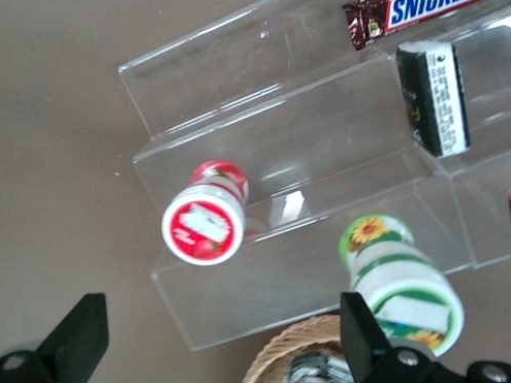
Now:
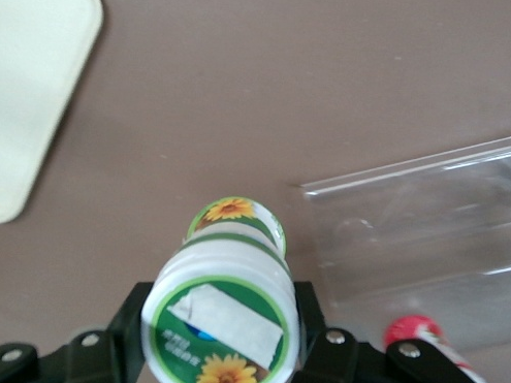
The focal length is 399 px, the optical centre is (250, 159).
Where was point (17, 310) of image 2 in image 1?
out of view
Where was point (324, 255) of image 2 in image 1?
[167, 130]
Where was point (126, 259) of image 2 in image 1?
out of view
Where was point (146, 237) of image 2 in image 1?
[3, 142]
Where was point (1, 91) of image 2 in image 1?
out of view
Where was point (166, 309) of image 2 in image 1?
moved
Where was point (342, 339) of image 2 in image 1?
on the gripper
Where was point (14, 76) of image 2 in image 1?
out of view
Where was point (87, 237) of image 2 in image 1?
out of view
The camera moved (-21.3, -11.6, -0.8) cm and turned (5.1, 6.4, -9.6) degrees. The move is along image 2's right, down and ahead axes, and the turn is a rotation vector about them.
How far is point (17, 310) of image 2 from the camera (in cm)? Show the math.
Same point in image 1: out of view, so can't triangulate
Depth ≈ 44.5 cm
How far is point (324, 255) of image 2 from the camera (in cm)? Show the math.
Same point in image 1: (167, 130)
Lens distortion: small
Without the rotation = (167, 130) rotated by (-5.1, -6.4, 9.6) degrees = (123, 148)
Parallax in x = 123 - 324 = -201 px
Pixels from centre = 123 - 250 = -127 px
Depth = (focal length * move right - pixels from centre * move ahead) / parallax = (399 * (-21.3) - (-127) * (-0.8)) / (-201) = (-8498.7 - 101.6) / (-201) = -8600.3 / (-201) = 42.8 cm
